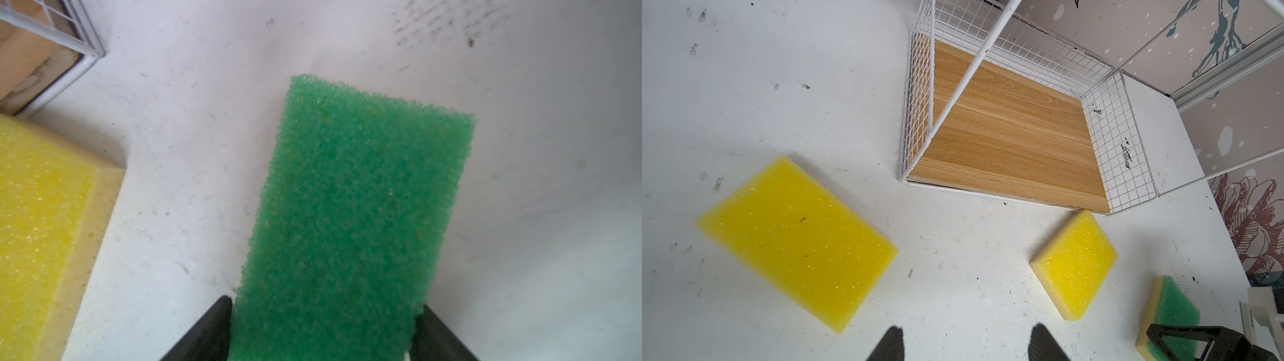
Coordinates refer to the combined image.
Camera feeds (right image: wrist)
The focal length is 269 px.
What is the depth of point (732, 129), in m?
0.22
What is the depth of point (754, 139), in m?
0.22
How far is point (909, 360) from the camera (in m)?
0.21
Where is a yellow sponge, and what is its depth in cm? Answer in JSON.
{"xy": [796, 239], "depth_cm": 19.0}
